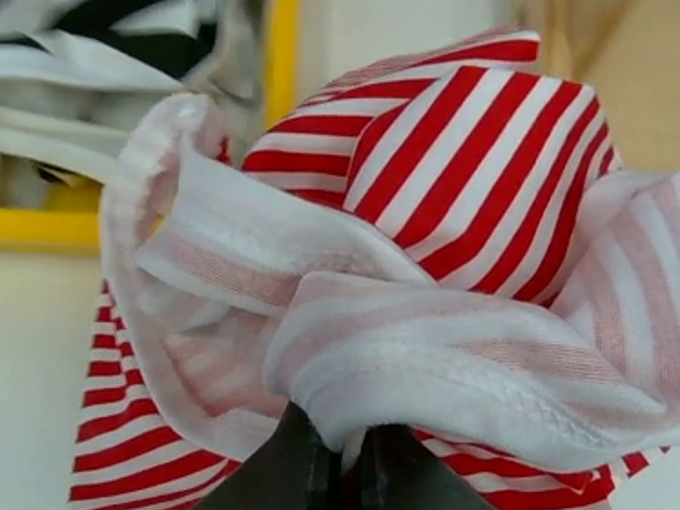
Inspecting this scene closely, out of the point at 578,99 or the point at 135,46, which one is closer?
the point at 578,99

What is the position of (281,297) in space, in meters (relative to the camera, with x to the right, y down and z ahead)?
(-0.011, 0.008, 0.138)

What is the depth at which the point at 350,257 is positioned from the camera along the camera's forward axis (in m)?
0.135

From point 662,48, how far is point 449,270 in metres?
0.341

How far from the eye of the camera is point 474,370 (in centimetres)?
11.4

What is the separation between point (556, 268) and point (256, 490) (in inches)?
3.56

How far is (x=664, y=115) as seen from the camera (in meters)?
0.398

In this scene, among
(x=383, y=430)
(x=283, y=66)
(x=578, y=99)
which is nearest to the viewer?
(x=383, y=430)

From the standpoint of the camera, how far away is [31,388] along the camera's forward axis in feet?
1.064

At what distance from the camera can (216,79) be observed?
1.067 ft

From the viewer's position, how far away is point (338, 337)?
0.383 feet

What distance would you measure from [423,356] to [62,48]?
24.0 cm

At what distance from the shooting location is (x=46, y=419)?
31.9 cm

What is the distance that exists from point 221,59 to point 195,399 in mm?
211

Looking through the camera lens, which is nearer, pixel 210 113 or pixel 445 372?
pixel 445 372

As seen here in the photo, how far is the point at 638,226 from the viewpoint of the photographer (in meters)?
0.140

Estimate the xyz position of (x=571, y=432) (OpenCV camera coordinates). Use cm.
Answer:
(3.9, 3.0, 11.5)

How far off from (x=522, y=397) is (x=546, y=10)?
0.966 feet

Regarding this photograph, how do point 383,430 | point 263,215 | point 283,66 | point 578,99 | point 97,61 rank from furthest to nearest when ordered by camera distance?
point 283,66 > point 97,61 > point 578,99 > point 263,215 > point 383,430

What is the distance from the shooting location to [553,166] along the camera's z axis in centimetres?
15.1

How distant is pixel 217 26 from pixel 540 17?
0.160 metres

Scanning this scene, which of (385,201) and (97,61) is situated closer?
(385,201)

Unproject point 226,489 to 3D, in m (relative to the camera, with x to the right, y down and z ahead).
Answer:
(-0.014, 0.029, 0.086)
